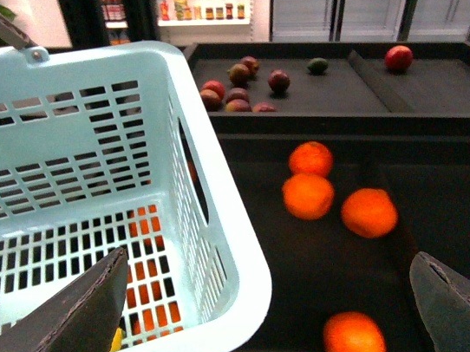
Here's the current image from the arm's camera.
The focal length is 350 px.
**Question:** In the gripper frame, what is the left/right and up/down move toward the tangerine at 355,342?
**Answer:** The alignment correction needed for the tangerine at 355,342 in the tool frame is 13.5 cm right and 31.5 cm down.

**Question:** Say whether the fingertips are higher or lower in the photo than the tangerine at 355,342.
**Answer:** In the photo, the fingertips appear higher than the tangerine at 355,342.

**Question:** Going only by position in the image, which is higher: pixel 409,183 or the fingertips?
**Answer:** In the image, pixel 409,183 appears higher than the fingertips.

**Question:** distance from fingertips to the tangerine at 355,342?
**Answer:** The tangerine at 355,342 is located 39.5 cm from the end effector's fingertips.

